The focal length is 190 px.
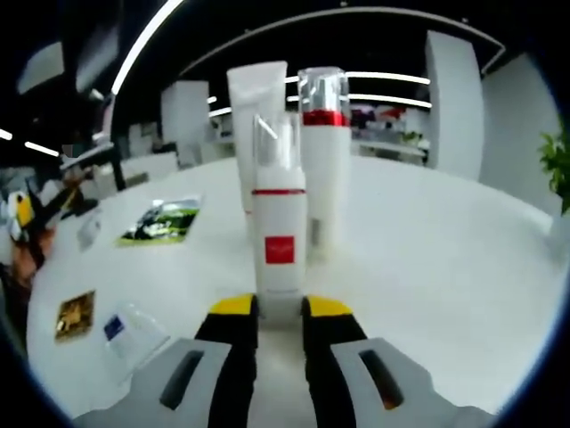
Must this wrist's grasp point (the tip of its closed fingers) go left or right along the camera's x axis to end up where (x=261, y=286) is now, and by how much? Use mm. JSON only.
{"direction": "left", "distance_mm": 23}

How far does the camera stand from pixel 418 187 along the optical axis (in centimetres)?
38.8

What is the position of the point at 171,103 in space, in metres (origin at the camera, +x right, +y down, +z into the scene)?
(-2.638, -2.609, 3.374)

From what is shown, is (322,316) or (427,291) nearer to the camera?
(322,316)

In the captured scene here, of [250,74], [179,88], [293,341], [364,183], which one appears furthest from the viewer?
[179,88]

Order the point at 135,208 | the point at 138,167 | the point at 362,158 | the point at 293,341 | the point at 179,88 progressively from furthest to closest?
1. the point at 179,88
2. the point at 138,167
3. the point at 362,158
4. the point at 135,208
5. the point at 293,341

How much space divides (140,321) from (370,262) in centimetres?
21.6

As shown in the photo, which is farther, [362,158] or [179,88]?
[179,88]

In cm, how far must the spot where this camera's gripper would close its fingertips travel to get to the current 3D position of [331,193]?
7.9

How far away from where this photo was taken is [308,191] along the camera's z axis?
15.3cm

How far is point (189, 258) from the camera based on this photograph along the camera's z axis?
183 millimetres

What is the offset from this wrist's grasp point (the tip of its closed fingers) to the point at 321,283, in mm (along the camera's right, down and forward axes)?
(22, 4, 23)

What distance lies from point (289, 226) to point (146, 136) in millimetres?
5282

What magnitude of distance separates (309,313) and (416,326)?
0.091m

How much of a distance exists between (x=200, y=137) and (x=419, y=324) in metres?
4.791

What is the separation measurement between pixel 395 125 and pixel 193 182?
198.54 inches

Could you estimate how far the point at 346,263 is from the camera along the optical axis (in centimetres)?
17.1

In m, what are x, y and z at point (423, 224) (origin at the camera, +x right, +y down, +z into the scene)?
(0.213, 0.016, 0.227)

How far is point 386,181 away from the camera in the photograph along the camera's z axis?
17.07 inches

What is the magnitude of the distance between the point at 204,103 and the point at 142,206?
15.468 feet

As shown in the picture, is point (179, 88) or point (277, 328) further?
point (179, 88)

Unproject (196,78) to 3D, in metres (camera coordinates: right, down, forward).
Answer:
(-2.163, -3.388, 3.505)

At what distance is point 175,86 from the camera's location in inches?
125.67

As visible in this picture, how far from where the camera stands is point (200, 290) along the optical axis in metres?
0.143

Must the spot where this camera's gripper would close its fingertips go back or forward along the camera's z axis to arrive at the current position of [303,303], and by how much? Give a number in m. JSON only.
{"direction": "back", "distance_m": 0.026}

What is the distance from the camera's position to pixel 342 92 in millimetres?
122

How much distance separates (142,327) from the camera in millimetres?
97
